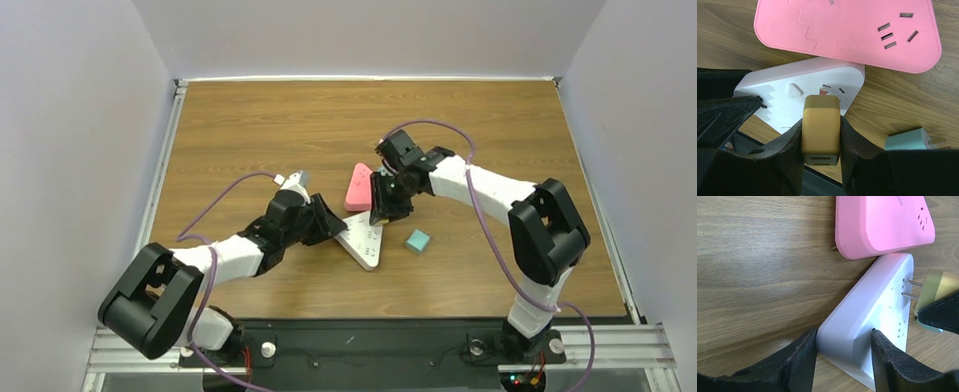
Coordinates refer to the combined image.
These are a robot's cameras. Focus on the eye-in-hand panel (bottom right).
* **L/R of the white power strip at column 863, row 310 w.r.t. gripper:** right
